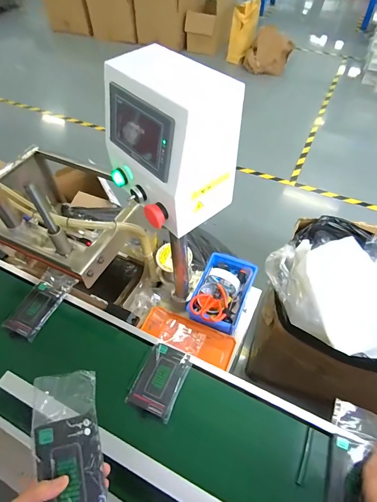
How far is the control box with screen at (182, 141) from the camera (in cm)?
47.6
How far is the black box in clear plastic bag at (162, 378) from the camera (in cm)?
68.0
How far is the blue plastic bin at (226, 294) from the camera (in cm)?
85.0
